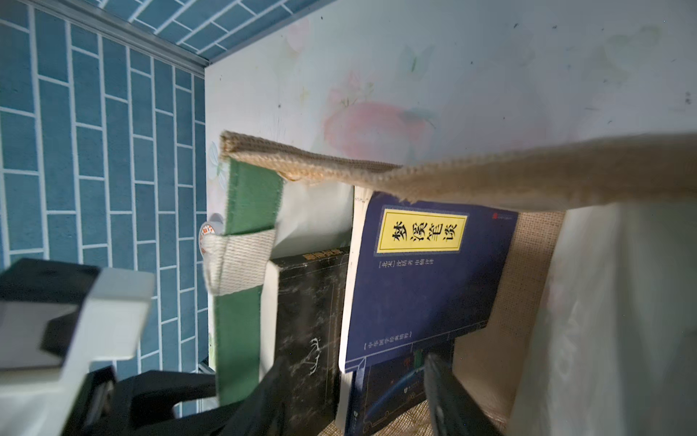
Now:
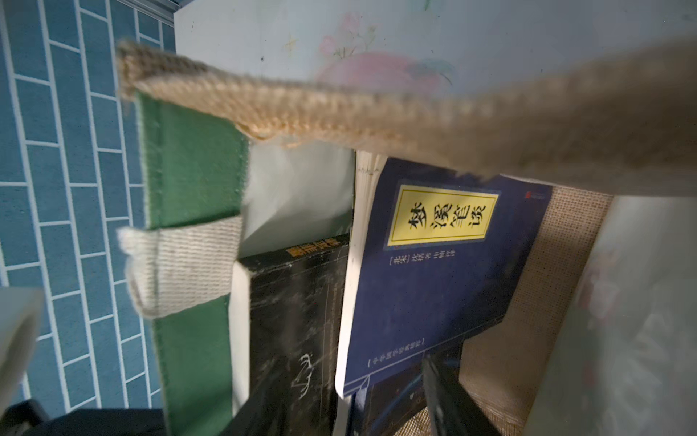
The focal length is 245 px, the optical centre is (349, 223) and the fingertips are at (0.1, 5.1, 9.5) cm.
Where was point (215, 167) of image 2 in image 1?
[263, 197]
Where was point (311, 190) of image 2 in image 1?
[322, 212]
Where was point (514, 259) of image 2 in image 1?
[489, 269]
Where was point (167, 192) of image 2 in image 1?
[236, 212]
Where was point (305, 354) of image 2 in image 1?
[315, 338]
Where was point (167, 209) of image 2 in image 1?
[234, 223]
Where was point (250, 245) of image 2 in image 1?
[278, 250]
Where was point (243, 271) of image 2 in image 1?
[274, 267]
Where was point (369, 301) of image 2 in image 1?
[364, 295]
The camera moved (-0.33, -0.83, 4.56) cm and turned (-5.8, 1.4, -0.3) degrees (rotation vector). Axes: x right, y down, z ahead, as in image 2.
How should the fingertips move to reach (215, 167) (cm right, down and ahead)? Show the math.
In image 1: (263, 197)
Lens distortion: small
With the camera's turn undone = (263, 197) rotated by (5.8, -1.4, 0.3) degrees = (255, 171)
Parallax in x = 255 - 215 = 40 px
Pixels from centre = 255 - 349 = -94 px
Depth = (focal length · move right - pixels from centre · move ahead) / parallax = (245 · (-0.33) - (-94) · 4.56) / 40 = (-80.85 - (-428.64)) / 40 = 347.79 / 40 = 8.7 cm
Right of the camera = (x - centre x) · depth / focal length = (215 - 349) · 8.7 / 245 = -4.8 cm
Down from the camera = (y - centre y) · depth / focal length = (167 - 223) · 8.7 / 245 = -2.0 cm
From the fingertips = (right, down, depth) - fingertips = (-4.8, -2.0, 8.7) - (0.1, 5.1, 9.5) = (-4.9, -7.1, -0.8) cm
Between the fingers? no
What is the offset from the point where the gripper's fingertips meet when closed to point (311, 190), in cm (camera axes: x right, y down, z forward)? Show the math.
In image 1: (322, 212)
Lens distortion: small
With the camera's turn undone = (322, 212) rotated by (5.8, -1.4, 0.3) degrees = (316, 187)
Parallax in x = 316 - 311 = 5 px, too small to triangulate
Depth by eye ≈ 11.7 cm
Right of the camera = (x - centre x) · depth / focal length = (311 - 349) · 11.7 / 245 = -1.8 cm
Down from the camera = (y - centre y) · depth / focal length = (190 - 223) · 11.7 / 245 = -1.6 cm
From the fingertips = (right, down, depth) - fingertips = (-1.8, -1.6, 11.7) - (0.1, 5.1, 9.5) = (-1.9, -6.7, 2.2) cm
Between the fingers? no
